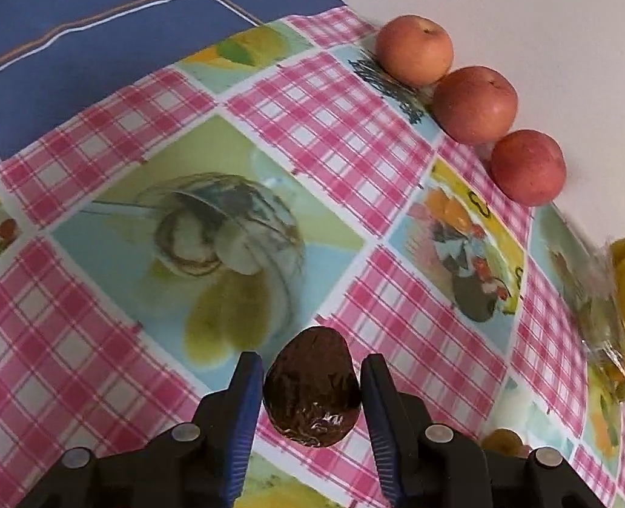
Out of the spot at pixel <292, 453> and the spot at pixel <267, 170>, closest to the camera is the spot at pixel <292, 453>.
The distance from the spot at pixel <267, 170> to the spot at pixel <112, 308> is 10.9 cm.
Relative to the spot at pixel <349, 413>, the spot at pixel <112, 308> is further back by 2.1 cm.
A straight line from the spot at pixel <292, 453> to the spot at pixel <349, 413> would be 4.8 cm long.
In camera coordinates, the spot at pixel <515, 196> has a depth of 30.9 cm.
